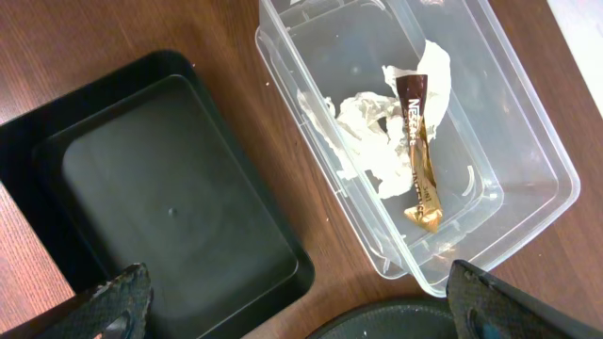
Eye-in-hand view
From where the picture was taken, the point at x=487, y=197 is about 38 centimetres away.
From the viewpoint of this photo, the point at x=189, y=240 is 32 centimetres away.
The camera sees the point at x=532, y=160 at a depth of 31 centimetres.
